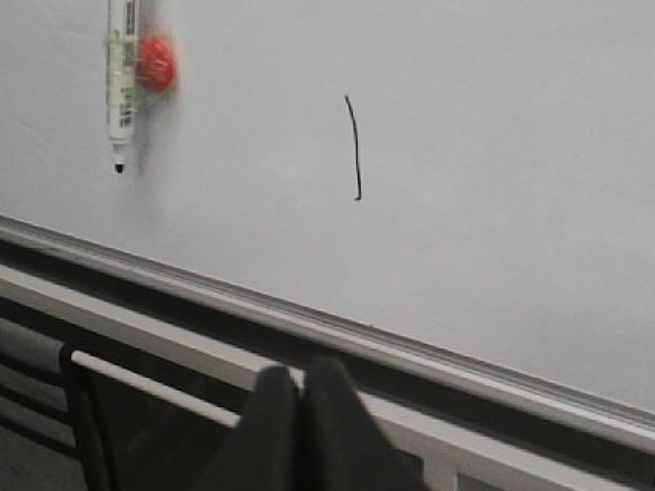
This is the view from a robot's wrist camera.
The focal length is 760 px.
<question>Say the depth of the point at (565, 28). Measure in centimetres.</question>
<answer>28.5 cm</answer>
<question>Range to the point at (480, 161)? Measure in centimetres.</question>
<answer>32.7 cm</answer>
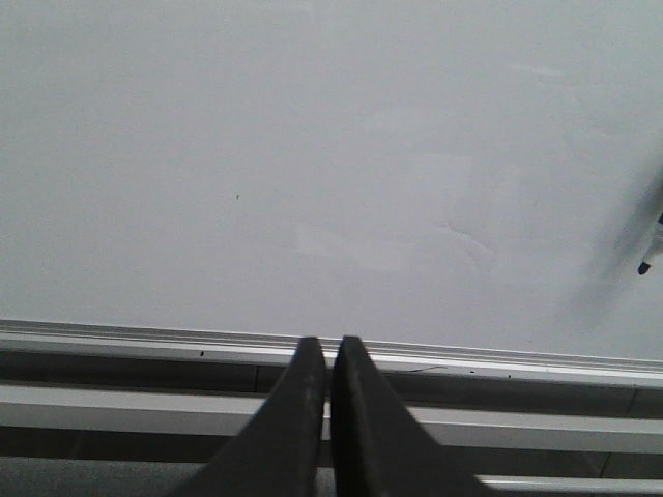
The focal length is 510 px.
<question>Say the depth of the point at (218, 208). Measure in centimetres.</question>
<answer>27.4 cm</answer>
<question>Range to the point at (498, 388)? Measure in centimetres.</question>
<answer>33.9 cm</answer>
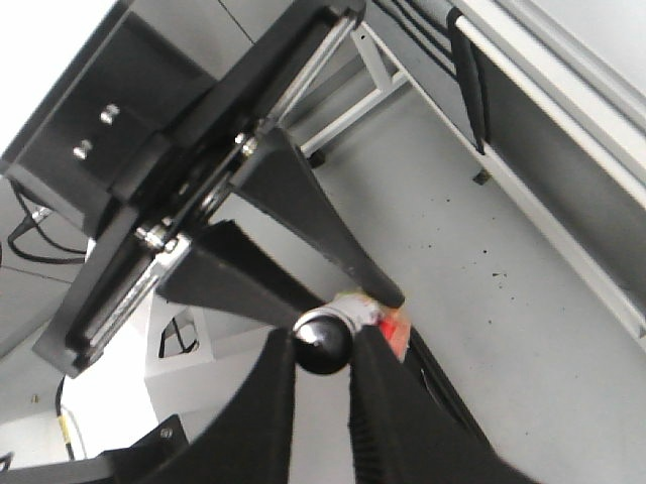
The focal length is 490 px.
<question>Say the depth of the point at (240, 428). Measure in centimetres.</question>
<answer>7.4 cm</answer>
<question>Range to the point at (278, 432)? Measure in centimetres.</question>
<answer>7.3 cm</answer>
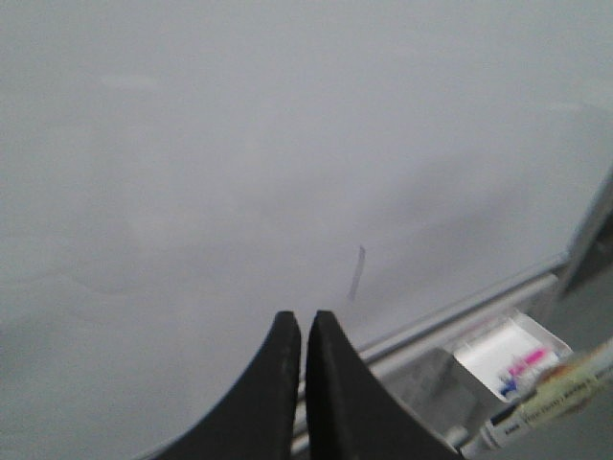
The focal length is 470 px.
<question>Say the depth of the point at (118, 141). Measure in centimetres.</question>
<answer>19.5 cm</answer>
<question>Range to the point at (135, 141)? Measure in centimetres.</question>
<answer>20.0 cm</answer>
